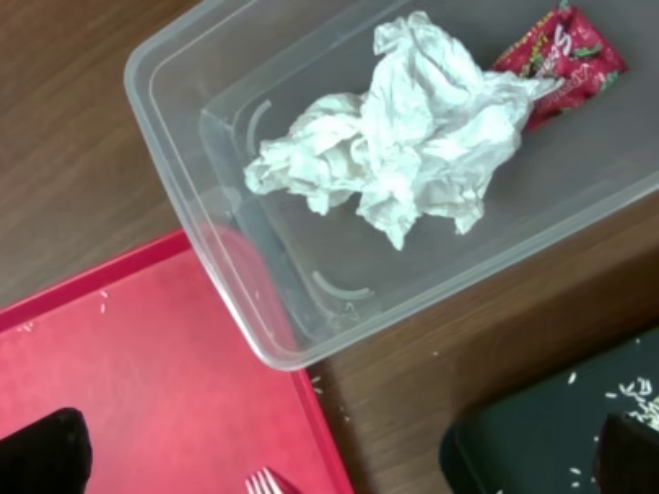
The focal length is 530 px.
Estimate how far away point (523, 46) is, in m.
0.311
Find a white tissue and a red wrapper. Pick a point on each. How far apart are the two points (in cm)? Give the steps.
White tissue: pixel (409, 143), depth ≈ 30.5 cm
Red wrapper: pixel (562, 51), depth ≈ 30.7 cm
Offset in the image plane ≈ 10.6 cm
Depth offset = 30.7 - 30.5 = 0.2 cm
Distance = √(offset in the image plane² + depth offset²) = √(10.6² + 0.2²) = 10.6 cm
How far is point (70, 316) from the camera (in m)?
0.388
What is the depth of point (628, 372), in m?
0.313
